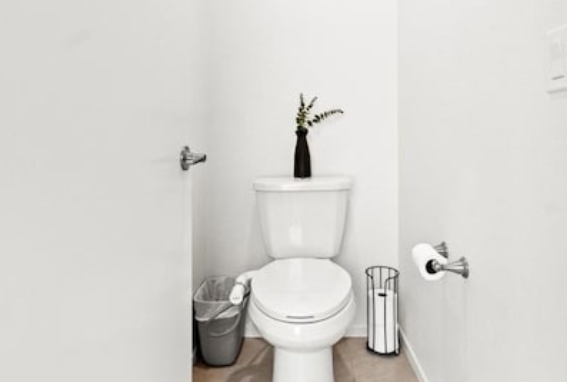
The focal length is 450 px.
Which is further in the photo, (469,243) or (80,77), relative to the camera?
(469,243)

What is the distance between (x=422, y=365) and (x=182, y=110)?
128 cm

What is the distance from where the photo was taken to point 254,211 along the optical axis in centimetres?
215

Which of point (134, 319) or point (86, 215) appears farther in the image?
point (134, 319)

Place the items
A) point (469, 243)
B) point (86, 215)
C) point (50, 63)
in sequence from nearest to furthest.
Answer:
point (50, 63) < point (86, 215) < point (469, 243)

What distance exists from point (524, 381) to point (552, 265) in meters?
0.27

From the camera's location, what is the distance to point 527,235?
0.90m

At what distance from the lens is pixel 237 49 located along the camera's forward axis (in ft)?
6.90

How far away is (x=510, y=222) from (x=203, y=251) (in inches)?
57.8

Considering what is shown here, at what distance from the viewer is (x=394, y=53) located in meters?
2.08

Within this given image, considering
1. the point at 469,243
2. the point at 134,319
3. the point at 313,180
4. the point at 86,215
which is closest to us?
the point at 86,215

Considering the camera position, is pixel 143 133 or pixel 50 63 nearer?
pixel 50 63

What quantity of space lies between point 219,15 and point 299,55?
430mm

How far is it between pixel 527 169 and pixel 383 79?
129 centimetres

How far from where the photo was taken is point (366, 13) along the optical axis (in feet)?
6.78

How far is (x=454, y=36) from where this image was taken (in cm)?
131

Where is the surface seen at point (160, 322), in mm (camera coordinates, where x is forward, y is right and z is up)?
(999, -263, -280)

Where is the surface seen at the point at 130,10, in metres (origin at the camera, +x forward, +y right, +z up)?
(0.82, -0.28, 0.34)

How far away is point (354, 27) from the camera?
2074 mm

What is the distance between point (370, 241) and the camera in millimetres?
2133

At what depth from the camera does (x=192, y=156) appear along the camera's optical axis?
114 cm

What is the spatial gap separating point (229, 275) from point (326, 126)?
840 millimetres

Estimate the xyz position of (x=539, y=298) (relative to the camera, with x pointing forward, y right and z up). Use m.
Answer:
(0.87, 0.50, -0.21)
